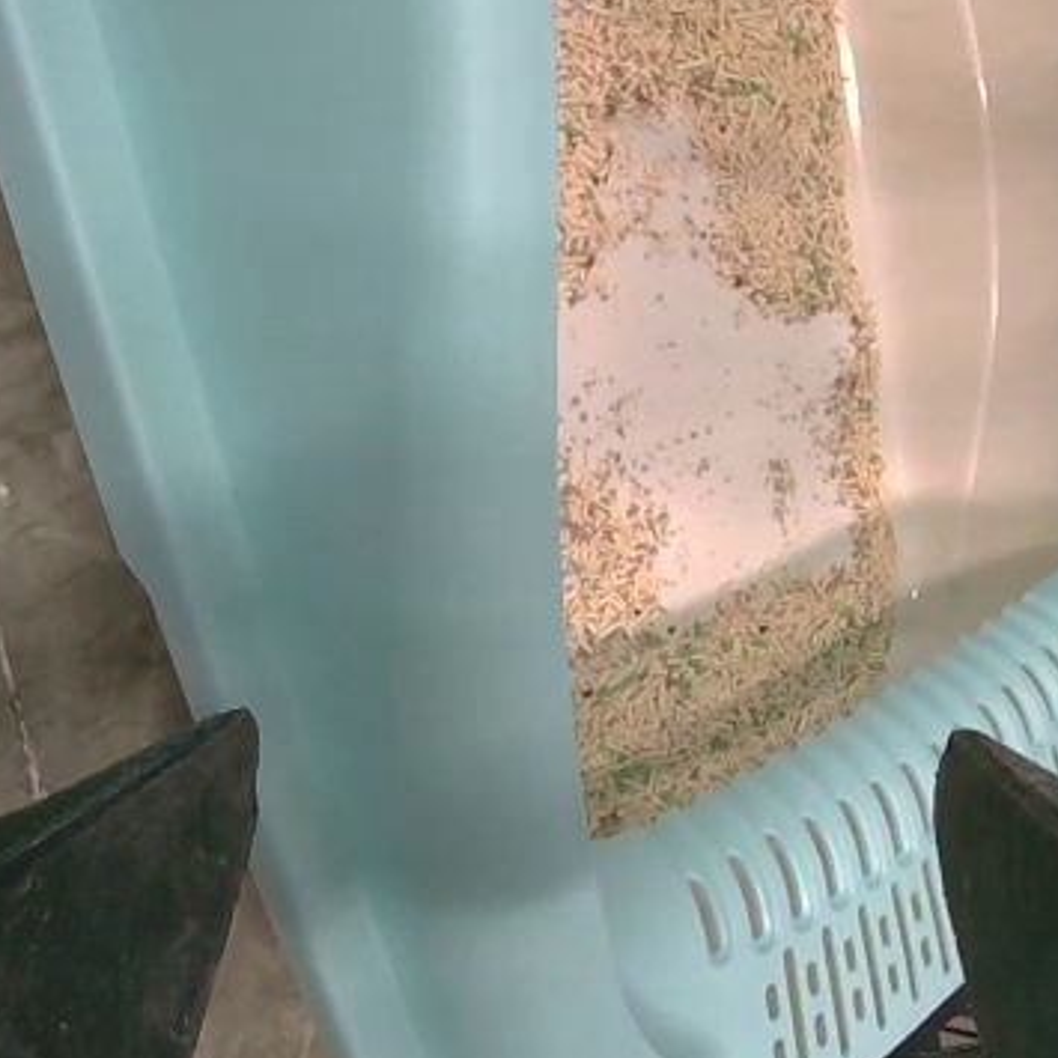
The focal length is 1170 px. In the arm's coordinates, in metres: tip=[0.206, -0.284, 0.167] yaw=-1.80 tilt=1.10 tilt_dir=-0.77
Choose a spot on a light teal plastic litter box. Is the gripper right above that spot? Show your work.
Light teal plastic litter box: at (269, 102)
Going straight down, the gripper lands at: (434, 724)
Offset right in the picture ~ -0.029 m
Offset up in the picture ~ 0.083 m
Picture right, in the arm's axes = (cos(yaw), sin(yaw)) = (cos(-1.80), sin(-1.80)) = (-0.227, -0.974)
Picture up, in the arm's axes = (-sin(yaw), cos(yaw)) = (0.974, -0.227)
Move = offset right * picture right + offset up * picture up = -0.029 * (-0.227, -0.974) + 0.083 * (0.974, -0.227) = (0.087, 0.009) m
Goal = tip + move = (0.206, -0.284) + (0.087, 0.009) = (0.293, -0.275) m
Distance to move = sqrt(0.087**2 + 0.009**2) = 0.087 m
Lined up (within 0.02 m)? 0.087 >= 0.02, so no
